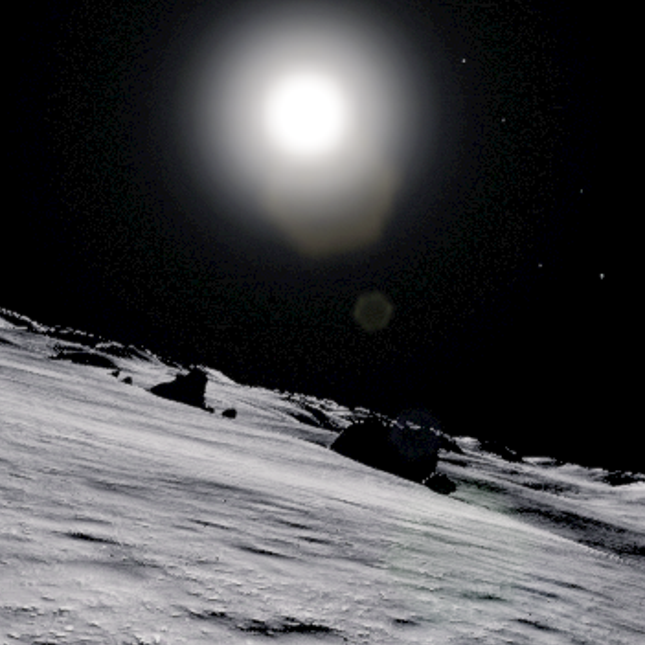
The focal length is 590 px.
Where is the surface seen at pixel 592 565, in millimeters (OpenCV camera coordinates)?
(8498, 7724, 17024)

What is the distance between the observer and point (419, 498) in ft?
96.4

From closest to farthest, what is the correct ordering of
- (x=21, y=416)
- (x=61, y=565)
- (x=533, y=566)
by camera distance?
1. (x=61, y=565)
2. (x=533, y=566)
3. (x=21, y=416)

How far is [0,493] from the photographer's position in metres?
8.92

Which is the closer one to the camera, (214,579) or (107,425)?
(214,579)

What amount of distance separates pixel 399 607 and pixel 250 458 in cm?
2294

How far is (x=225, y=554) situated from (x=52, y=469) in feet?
20.0

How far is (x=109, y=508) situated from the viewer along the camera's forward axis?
31.0 feet

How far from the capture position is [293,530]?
10.7 m

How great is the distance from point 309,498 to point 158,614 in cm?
1148

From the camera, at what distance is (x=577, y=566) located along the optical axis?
15156mm

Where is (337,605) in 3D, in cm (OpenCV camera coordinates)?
(19, 322, 637)

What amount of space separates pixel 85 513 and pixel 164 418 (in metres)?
41.5

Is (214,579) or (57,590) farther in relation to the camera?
(214,579)

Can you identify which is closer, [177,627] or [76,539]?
[177,627]

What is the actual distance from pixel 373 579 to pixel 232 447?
27.4 meters

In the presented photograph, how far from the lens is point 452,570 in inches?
390

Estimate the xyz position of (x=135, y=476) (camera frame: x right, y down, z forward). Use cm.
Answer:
(-412, 360, 1359)

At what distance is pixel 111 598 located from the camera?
5308mm

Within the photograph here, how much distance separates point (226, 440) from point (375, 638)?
3609cm

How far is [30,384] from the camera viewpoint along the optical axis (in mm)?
49952

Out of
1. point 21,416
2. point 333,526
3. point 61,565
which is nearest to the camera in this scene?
point 61,565

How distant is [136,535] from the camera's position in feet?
25.9
